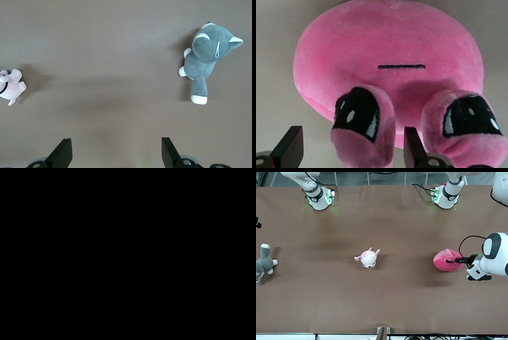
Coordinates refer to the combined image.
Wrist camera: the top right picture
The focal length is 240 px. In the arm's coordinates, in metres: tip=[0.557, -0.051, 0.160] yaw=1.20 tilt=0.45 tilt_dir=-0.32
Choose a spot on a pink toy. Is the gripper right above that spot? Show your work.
Pink toy: pixel (387, 59)
Going straight down, the gripper lands at: (352, 146)
Offset right in the picture ≈ 0.027 m
Offset up in the picture ≈ 0.042 m
Picture right, in the arm's axes = (cos(yaw), sin(yaw)) = (cos(1.20), sin(1.20)) = (0.362, 0.932)
Picture up, in the arm's axes = (-sin(yaw), cos(yaw)) = (-0.932, 0.362)
Move = offset right * picture right + offset up * picture up = 0.027 * (0.362, 0.932) + 0.042 * (-0.932, 0.362) = (-0.029, 0.040) m
New position = tip + move = (0.557, -0.051) + (-0.029, 0.040) = (0.528, -0.011) m
Distance to move = sqrt((-0.029)^2 + 0.040^2) = 0.049 m
Lined up (within 0.02 m)? 0.049 >= 0.02, so no
